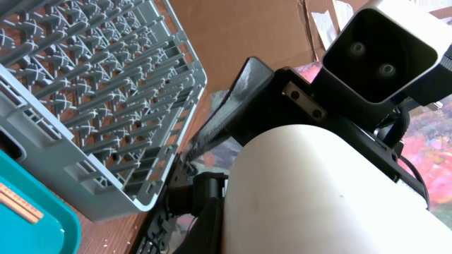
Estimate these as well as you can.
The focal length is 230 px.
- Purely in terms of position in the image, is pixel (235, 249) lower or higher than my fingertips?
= Lower.
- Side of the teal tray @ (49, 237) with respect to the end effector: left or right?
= left
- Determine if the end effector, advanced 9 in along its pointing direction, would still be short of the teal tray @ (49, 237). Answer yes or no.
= No.
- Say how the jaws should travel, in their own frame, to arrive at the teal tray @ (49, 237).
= Left: 9.6 in, down: 7.9 in, forward: 5.6 in.
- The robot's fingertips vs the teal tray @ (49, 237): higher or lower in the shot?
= Higher.
